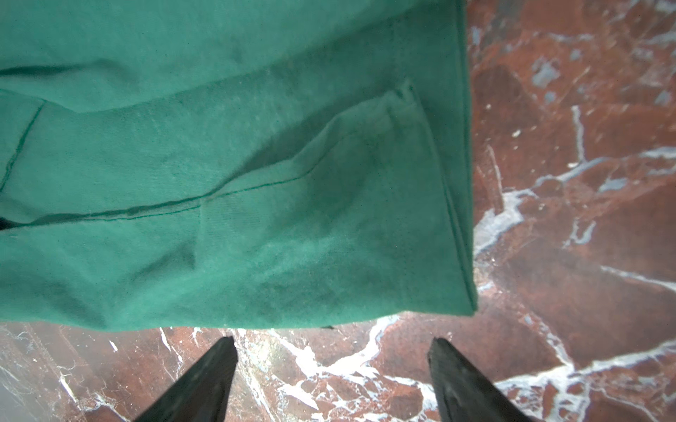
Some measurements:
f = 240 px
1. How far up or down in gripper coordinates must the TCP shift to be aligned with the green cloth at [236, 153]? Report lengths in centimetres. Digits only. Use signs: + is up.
5.8
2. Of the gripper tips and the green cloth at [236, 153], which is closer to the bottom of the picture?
the gripper tips
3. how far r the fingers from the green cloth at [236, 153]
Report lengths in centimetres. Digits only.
9.7
